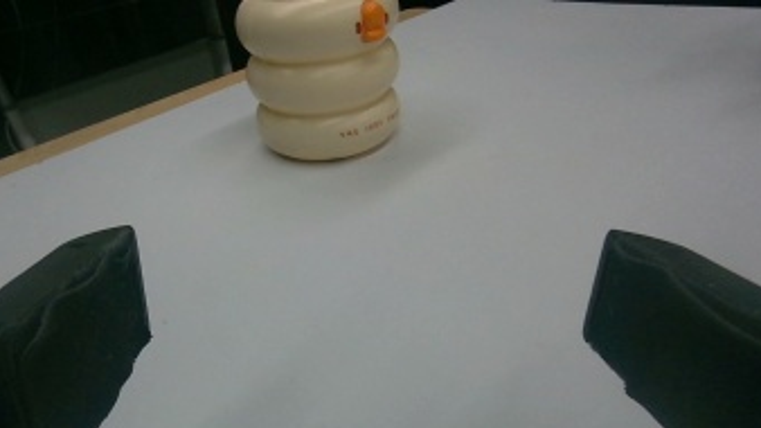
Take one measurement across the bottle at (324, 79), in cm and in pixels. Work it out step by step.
True size ≈ 9.2 cm
Endpoints: (248, 79), (392, 79)
Apparent size = 392 - 248 = 144 px
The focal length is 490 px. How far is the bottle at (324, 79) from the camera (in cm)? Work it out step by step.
Distance from the camera = focal length · true size / apparent size = 490 · 9.2 / 144 = 31.3 cm
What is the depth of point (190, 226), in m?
0.287
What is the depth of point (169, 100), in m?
0.534
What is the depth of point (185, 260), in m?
0.261
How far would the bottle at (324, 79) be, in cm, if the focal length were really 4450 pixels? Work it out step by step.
Distance from the camera = focal length · true size / apparent size = 4450 · 9.2 / 144 = 284.3 cm
